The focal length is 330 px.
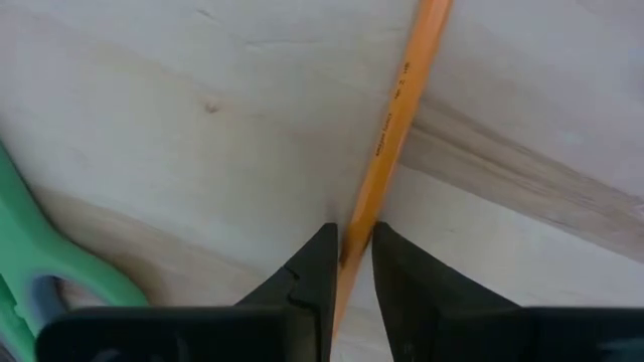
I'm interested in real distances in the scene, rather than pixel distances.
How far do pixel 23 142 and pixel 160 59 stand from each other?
0.050 m

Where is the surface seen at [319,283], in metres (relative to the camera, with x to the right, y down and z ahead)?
(0.000, 0.021, 0.068)

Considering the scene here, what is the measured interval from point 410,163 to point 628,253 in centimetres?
8.4

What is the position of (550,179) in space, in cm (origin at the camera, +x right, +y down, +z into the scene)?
(7.0, -0.1, 10.0)

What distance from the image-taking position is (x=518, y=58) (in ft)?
0.285

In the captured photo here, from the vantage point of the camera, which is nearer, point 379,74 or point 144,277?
point 379,74

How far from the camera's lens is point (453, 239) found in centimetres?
10.7

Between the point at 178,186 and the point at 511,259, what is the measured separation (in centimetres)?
11.2

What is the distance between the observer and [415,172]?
0.321 ft

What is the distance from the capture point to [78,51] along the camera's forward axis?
0.281 ft

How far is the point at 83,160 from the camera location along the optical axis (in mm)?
97

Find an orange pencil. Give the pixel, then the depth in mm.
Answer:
(395, 120), 90 mm

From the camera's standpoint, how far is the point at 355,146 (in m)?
0.096

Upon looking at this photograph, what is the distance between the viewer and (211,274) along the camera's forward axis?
0.112 metres

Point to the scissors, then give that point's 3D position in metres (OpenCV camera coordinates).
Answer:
[41,272], at (-0.086, 0.027, 0.099)

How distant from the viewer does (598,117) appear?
93 millimetres

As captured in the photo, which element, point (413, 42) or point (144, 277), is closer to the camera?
point (413, 42)

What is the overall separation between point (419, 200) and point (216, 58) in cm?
7.1
